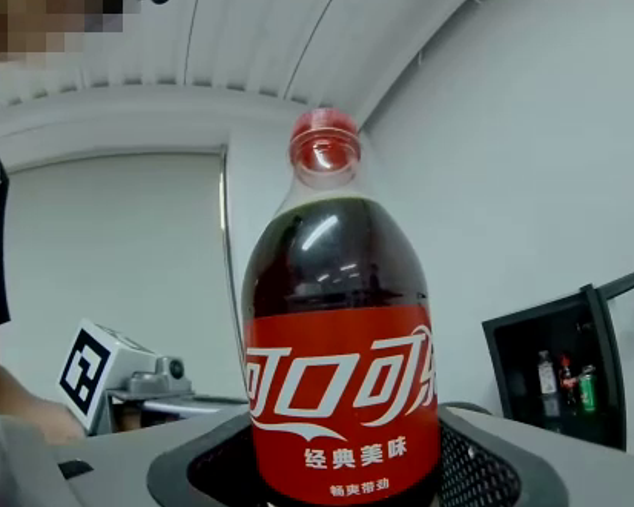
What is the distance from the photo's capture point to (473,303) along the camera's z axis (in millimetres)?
994

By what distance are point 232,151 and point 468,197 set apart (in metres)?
1.377

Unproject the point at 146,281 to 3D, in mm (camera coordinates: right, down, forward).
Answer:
(-836, 109, 1017)

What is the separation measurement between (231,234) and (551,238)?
4.847ft

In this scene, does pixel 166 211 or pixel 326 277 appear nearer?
pixel 326 277

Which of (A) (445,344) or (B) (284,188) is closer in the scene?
(A) (445,344)

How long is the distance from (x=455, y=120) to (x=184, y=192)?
1.605m

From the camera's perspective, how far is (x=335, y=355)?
53mm

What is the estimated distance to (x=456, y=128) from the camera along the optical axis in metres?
1.142

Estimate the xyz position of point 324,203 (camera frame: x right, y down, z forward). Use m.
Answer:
(0.002, -0.016, 0.075)

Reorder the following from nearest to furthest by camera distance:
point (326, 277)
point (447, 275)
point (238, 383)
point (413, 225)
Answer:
1. point (326, 277)
2. point (238, 383)
3. point (447, 275)
4. point (413, 225)

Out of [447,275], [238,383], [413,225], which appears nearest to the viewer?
[238,383]

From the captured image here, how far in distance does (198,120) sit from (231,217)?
783mm

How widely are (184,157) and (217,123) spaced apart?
29.8 cm

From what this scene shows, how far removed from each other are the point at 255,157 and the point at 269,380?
5.138ft

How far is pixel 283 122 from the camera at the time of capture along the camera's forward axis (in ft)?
5.555

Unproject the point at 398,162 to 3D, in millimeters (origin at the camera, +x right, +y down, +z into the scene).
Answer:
(546, -647, 1534)

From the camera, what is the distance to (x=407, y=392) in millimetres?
53

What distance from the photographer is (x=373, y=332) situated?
0.181 feet

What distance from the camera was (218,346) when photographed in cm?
99.6

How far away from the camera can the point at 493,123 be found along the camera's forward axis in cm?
94.6

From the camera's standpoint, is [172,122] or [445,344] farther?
[172,122]

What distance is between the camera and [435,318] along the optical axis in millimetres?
1176
